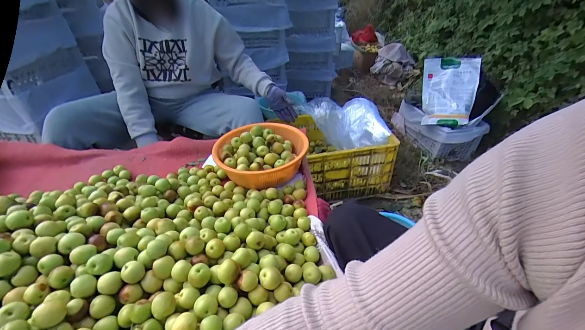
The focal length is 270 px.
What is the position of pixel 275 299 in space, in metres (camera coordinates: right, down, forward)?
(-0.028, 0.223, 0.448)

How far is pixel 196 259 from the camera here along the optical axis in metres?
0.470

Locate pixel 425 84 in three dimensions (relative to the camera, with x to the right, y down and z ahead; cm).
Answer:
(73.1, -44.3, 148.4)

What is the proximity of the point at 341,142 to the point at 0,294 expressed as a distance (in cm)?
123.8

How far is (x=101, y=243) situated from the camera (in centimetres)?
50.3

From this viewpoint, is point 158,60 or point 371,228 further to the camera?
point 158,60

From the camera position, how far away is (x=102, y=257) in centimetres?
44.8

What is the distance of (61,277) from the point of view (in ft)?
1.418

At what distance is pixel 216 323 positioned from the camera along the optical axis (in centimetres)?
38.6

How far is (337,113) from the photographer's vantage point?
133.3 centimetres

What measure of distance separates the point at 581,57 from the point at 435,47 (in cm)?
89.8

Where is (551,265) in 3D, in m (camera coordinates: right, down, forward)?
(0.145, 0.056, 0.150)

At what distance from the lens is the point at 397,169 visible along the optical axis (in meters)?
1.349

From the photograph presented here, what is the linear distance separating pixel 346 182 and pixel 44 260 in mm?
985

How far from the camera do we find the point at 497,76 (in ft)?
5.025

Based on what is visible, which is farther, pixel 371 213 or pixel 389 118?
pixel 389 118

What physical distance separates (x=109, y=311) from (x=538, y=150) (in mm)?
564

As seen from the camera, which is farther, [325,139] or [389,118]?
[389,118]

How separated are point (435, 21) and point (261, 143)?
201.0cm

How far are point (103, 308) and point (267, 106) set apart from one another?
49.89 inches

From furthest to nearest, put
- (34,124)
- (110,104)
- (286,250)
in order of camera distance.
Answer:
(34,124) → (110,104) → (286,250)

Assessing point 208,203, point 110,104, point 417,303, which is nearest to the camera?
point 417,303

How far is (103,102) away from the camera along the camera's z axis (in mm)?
1143
